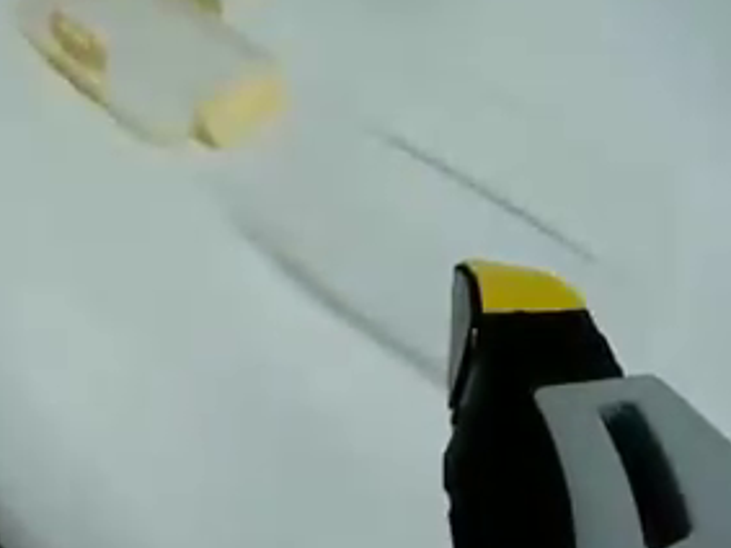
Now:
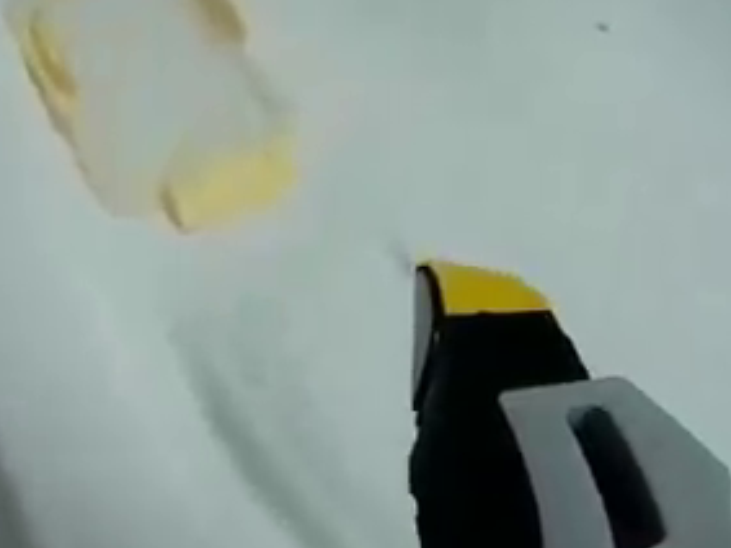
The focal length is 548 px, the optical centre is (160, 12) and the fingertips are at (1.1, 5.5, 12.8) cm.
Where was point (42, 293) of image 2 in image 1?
[114, 210]
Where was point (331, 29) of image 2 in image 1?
out of view
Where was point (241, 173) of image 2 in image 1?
[247, 103]
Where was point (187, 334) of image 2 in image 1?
[239, 215]
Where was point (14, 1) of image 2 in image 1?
[17, 12]
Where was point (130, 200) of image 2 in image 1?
[166, 135]
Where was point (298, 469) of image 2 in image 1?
[356, 292]
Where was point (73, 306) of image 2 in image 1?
[143, 214]
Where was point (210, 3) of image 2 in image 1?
out of view
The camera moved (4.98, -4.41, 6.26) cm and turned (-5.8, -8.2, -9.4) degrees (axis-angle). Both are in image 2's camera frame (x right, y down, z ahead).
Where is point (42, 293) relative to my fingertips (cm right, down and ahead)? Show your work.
Same point in image 1: (114, 210)
Lens distortion: too large to triangulate
Estimated depth ~ 19.4 cm
Right of the camera ~ -4.7 cm
Down from the camera ~ 11.2 cm
From the fingertips = (right, down, depth) - fingertips = (-4.7, 11.2, 19.4) - (1.1, 5.5, 12.8) = (-5.8, 5.7, 6.6) cm
Between the fingers? no
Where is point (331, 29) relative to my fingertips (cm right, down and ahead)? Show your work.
Same point in image 1: out of view, so can't triangulate
Estimated depth ~ 33.5 cm
Right of the camera ~ 10.9 cm
Down from the camera ~ 1.1 cm
From the fingertips = (right, down, depth) - fingertips = (10.9, 1.1, 33.5) - (1.1, 5.5, 12.8) = (9.8, -4.4, 20.7) cm
Between the fingers? no
